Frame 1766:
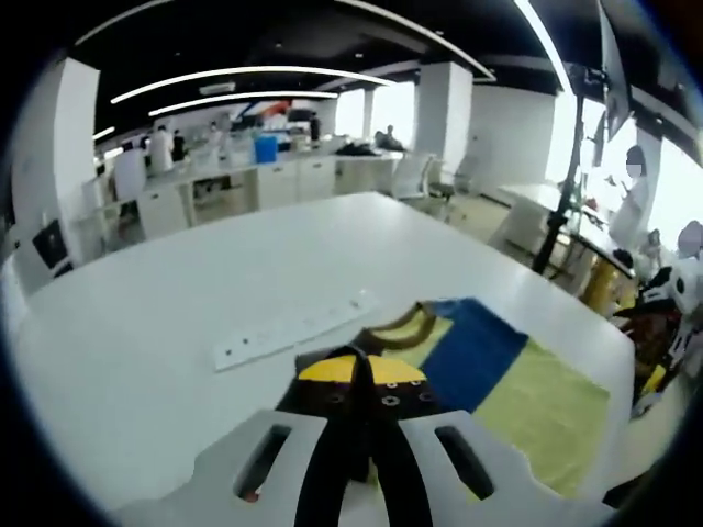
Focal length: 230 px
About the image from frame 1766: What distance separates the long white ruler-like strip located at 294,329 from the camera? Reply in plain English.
The camera depth at the long white ruler-like strip located at 294,329 is 0.34 meters.
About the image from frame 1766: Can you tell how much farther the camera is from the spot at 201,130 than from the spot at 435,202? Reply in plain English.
The range offset of the spot at 201,130 beyond the spot at 435,202 is 0.93 meters.
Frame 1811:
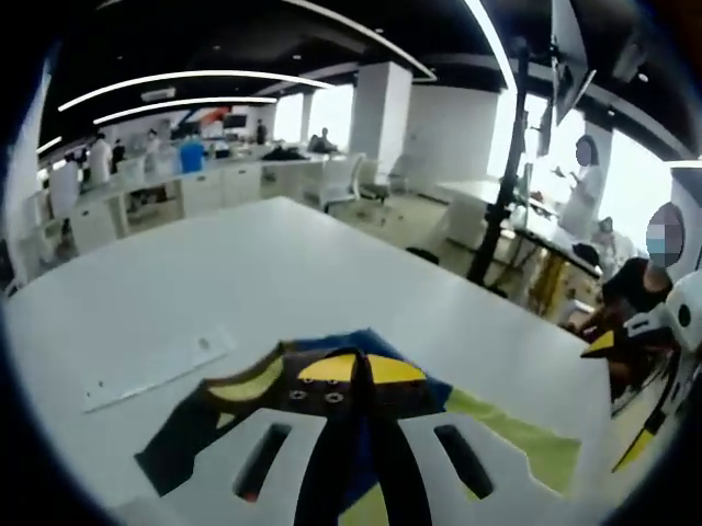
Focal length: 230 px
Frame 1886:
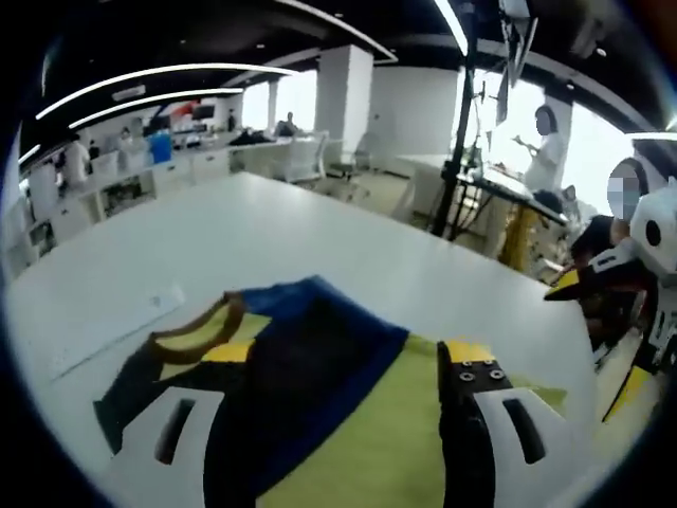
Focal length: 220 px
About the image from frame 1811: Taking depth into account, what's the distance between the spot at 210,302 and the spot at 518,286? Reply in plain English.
A string stretched from the spot at 210,302 to the spot at 518,286 would measure 2.50 meters.
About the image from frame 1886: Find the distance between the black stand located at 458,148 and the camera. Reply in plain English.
Seen from the camera, the black stand located at 458,148 lies at a depth of 0.55 meters.
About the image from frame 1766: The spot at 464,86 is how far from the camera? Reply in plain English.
The spot at 464,86 lies at roughly 3.15 meters from the camera.
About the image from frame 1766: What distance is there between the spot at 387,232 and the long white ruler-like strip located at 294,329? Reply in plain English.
The vector from the spot at 387,232 to the long white ruler-like strip located at 294,329 has a length of 0.42 meters.
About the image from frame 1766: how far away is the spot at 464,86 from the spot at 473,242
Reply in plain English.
distance from the spot at 473,242 to the spot at 464,86 is roughly 4.36 meters
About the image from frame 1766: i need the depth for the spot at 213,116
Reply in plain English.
The spot at 213,116 has a depth from the camera of 4.65 meters.
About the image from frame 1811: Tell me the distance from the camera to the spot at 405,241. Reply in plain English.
The spot at 405,241 sits 2.57 meters from the camera.
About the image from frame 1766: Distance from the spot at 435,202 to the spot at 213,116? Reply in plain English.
The spot at 213,116 and the spot at 435,202 sit about 6.25 meters from each other.
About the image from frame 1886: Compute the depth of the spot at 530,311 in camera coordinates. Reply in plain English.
The camera sees the spot at 530,311 at a depth of 0.26 meters.
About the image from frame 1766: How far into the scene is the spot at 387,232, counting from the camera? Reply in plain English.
From the lens, the spot at 387,232 is about 0.67 meters away.
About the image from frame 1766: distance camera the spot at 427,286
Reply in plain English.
Relative to the camera, the spot at 427,286 sits at a depth of 0.46 meters.
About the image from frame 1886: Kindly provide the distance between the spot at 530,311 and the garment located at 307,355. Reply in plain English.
Measured in 3D, the distance from the spot at 530,311 to the garment located at 307,355 is 0.34 meters.
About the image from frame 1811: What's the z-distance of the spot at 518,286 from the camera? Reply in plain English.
The spot at 518,286 appears at a camera distance of 1.97 meters.
